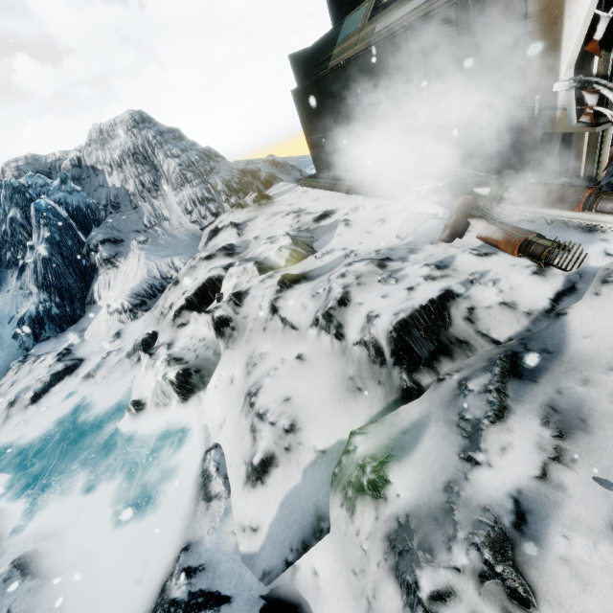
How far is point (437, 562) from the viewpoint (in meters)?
1.82

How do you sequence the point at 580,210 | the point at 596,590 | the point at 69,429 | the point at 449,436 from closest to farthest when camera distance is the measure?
1. the point at 596,590
2. the point at 449,436
3. the point at 580,210
4. the point at 69,429

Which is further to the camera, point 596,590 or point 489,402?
point 489,402

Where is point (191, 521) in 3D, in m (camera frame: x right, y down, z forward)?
(-1.34, 2.49, 3.55)

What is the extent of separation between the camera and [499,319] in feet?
10.8

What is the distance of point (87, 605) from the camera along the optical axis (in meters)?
3.33

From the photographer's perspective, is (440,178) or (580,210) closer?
(580,210)

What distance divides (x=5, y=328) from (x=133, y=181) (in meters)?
7.02

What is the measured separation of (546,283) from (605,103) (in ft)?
7.99

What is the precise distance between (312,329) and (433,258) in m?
1.97

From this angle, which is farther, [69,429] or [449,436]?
[69,429]

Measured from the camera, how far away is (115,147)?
13.3 m

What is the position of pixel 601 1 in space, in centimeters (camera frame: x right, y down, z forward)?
(322, -332, 334)

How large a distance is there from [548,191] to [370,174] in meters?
5.20

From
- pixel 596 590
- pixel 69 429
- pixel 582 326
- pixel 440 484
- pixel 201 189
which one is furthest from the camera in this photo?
pixel 201 189

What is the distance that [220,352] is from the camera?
5617 millimetres

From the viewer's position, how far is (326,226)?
7.48 meters

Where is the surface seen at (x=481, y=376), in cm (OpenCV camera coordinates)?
(155, 62, 272)

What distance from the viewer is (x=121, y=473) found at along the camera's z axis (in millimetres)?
4836

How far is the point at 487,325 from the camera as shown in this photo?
3.30m

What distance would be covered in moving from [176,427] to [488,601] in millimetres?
4755

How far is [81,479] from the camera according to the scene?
4.99 meters

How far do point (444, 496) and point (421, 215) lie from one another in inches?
180
